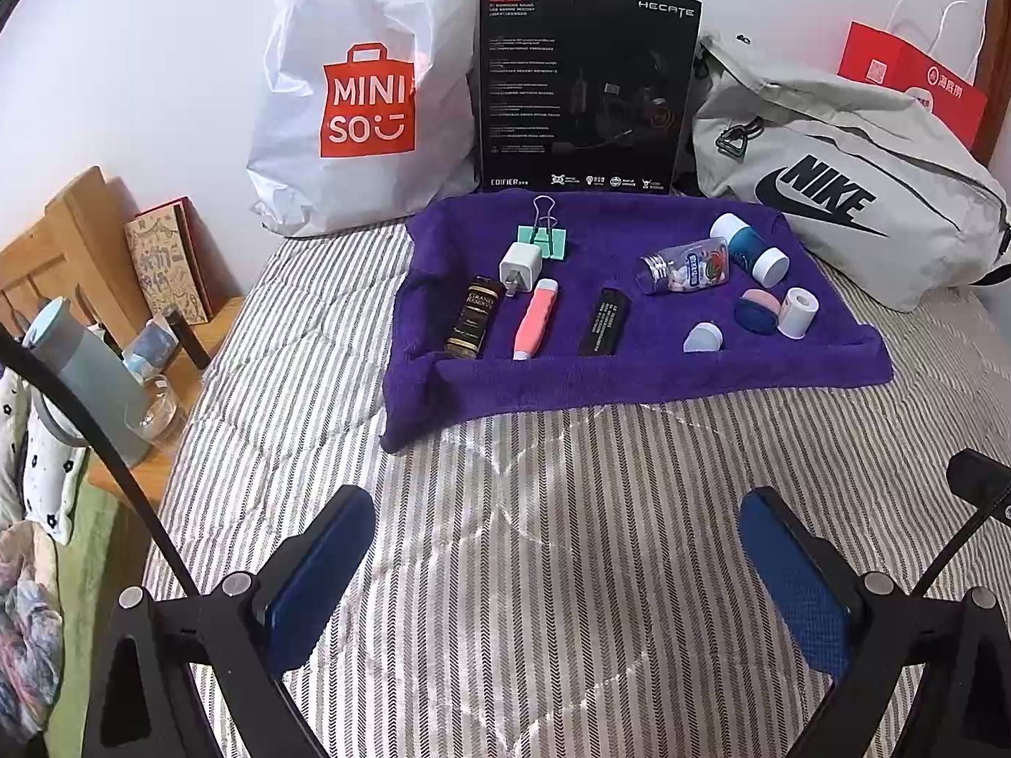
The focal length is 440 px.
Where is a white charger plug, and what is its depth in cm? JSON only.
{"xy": [520, 266], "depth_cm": 32.3}
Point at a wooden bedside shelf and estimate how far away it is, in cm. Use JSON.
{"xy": [178, 379], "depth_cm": 48.9}
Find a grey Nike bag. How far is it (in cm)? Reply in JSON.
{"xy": [851, 182], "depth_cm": 32.9}
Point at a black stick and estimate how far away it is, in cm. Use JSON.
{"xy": [604, 322], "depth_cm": 30.5}
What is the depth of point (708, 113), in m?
0.400
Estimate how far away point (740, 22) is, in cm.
36.8
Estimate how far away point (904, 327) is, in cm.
35.3
